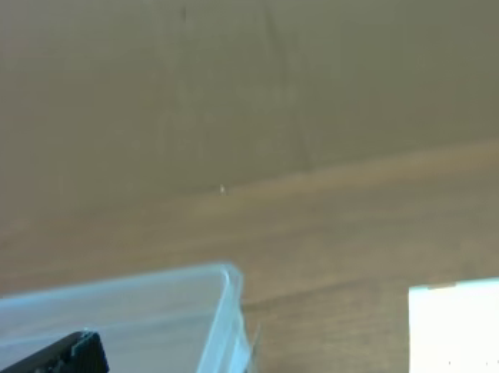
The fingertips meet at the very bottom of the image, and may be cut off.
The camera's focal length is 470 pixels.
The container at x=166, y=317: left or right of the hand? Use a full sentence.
Measured against the claw, the container at x=166, y=317 lies left.

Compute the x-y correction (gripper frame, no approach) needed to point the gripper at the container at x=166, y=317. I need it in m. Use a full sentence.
In the tool frame, pointing the fingers straight at the container at x=166, y=317 calls for a shift of 0.10 metres to the left and 0.14 metres down.

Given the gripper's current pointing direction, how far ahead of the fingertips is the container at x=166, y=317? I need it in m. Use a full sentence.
The forward offset of the container at x=166, y=317 from the gripper's fingertips along the approach axis is 0.17 metres.

